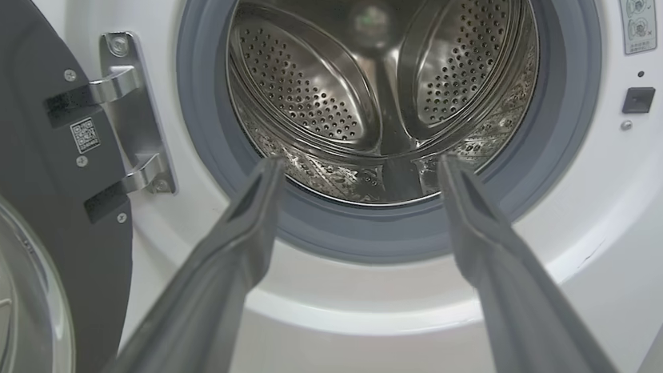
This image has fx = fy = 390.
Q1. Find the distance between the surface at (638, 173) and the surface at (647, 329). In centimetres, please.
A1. Close to 20.7 centimetres.

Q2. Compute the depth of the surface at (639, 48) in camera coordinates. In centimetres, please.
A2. 27.4 centimetres from the camera.

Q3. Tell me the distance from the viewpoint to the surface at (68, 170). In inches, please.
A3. It's about 10.8 inches away.

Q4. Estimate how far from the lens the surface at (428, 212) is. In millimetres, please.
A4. Estimated at 426 millimetres.

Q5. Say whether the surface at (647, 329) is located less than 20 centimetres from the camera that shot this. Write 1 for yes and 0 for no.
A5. 0

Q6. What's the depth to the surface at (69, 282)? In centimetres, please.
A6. Roughly 28.9 centimetres.

